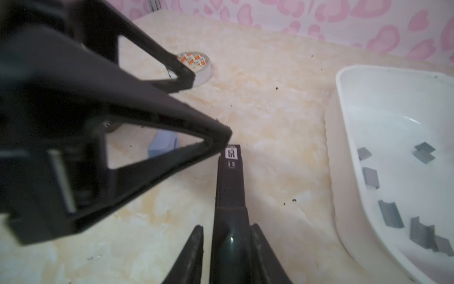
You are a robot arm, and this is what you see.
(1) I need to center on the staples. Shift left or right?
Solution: right
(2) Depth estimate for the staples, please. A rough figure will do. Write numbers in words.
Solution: one hundred ninety millimetres
